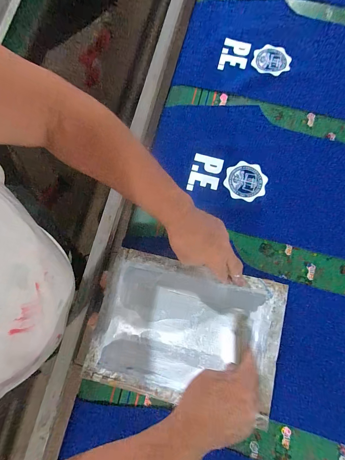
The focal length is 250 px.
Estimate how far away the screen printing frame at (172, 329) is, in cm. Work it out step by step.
Edge pixels: (99, 309), (278, 356)
Real span: about 34.8 cm
Apparent span = sqrt((278 - 99)^2 + (356 - 309)^2) = 185 px
Depth = focal length * real span / apparent span = 250 * 34.8 / 185 = 47.0 cm
